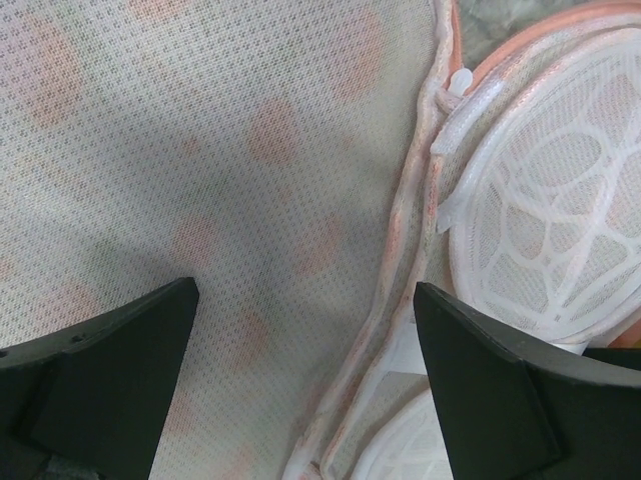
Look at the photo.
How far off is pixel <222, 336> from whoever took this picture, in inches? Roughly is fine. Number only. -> 6
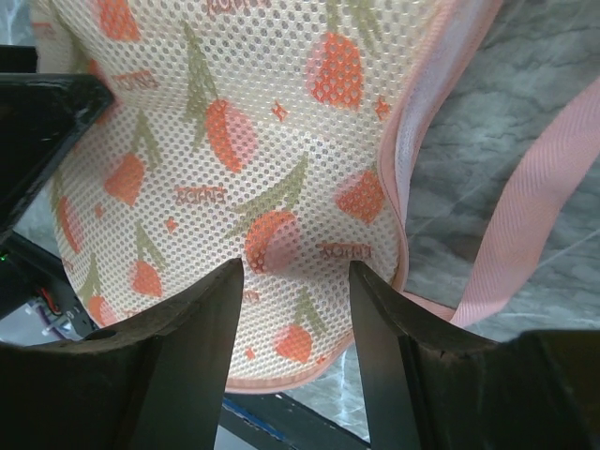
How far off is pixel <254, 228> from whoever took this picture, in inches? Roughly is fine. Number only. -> 6
